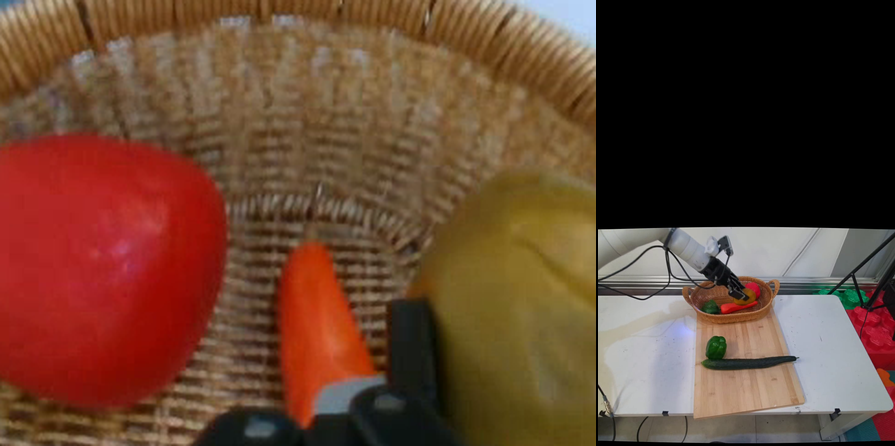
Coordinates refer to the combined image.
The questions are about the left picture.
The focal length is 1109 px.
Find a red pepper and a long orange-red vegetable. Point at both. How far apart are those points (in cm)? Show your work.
Red pepper: at (76, 265), depth: about 27.8 cm
Long orange-red vegetable: at (313, 333), depth: about 30.4 cm
Offset across the image: about 6.2 cm
Depth offset = 30.4 - 27.8 = 2.6 cm
Distance = sqrt(offset across the image^2 + depth offset^2) = sqrt(6.2^2 + 2.6^2) = 6.7 cm
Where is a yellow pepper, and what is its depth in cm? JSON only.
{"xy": [573, 347], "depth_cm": 16.7}
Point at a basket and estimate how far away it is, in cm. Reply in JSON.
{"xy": [324, 2], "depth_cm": 31.8}
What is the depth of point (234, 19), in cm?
32.7
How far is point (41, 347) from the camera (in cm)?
27.9
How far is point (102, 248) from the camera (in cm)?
28.0
